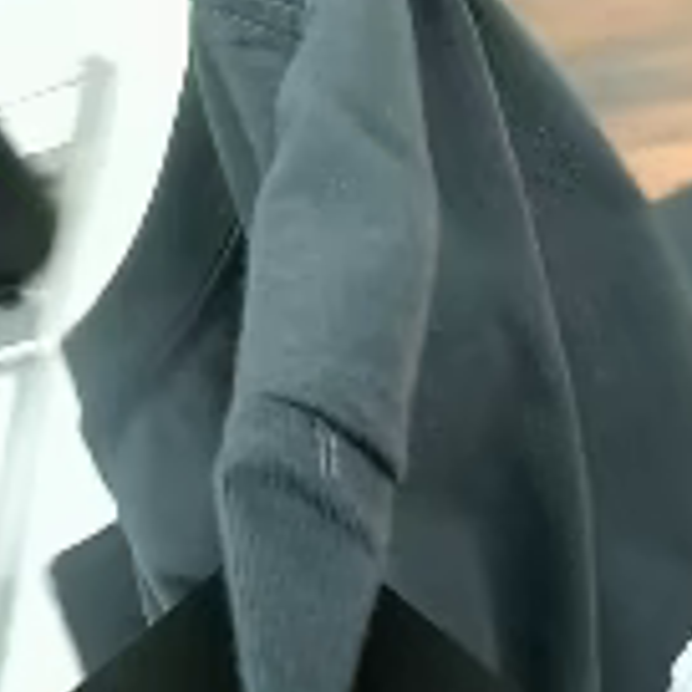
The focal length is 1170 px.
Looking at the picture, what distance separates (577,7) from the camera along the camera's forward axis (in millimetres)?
682

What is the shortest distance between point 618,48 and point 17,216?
13.35 inches

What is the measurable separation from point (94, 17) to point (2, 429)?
42.8 cm

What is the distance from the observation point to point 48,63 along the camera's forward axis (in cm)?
88.4

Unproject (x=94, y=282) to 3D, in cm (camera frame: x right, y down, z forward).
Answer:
(-14.4, -3.6, 66.4)

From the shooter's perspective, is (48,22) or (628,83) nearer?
(628,83)

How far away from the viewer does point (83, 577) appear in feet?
1.708

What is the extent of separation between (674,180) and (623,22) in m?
0.139

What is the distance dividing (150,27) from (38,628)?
1.648 ft

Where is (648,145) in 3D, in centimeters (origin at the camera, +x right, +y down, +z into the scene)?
(14.6, -9.6, 58.1)

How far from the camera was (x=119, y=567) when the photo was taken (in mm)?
517

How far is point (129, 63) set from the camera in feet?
2.742

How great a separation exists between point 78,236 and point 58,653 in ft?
0.935

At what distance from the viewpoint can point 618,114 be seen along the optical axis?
0.605m

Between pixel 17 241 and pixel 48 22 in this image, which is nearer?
pixel 17 241

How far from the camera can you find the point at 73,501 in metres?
0.554

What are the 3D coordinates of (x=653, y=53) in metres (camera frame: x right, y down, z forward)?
(0.159, -0.151, 0.628)

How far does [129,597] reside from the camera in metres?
0.503

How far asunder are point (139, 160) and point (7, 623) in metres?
0.331

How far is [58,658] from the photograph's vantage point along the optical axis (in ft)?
1.614
